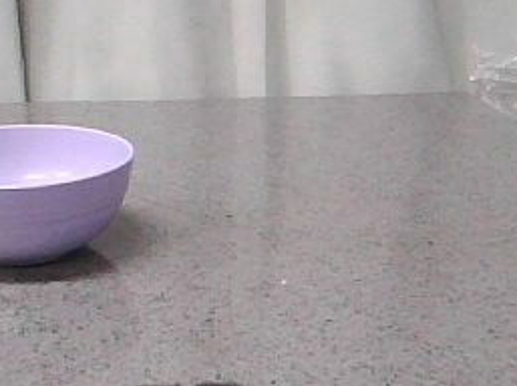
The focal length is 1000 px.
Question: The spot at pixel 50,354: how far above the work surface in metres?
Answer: about 0.000 meters

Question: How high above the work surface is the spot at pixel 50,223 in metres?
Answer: about 0.035 meters

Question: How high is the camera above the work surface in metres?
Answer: about 0.204 meters

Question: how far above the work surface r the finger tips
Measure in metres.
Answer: about 0.137 meters

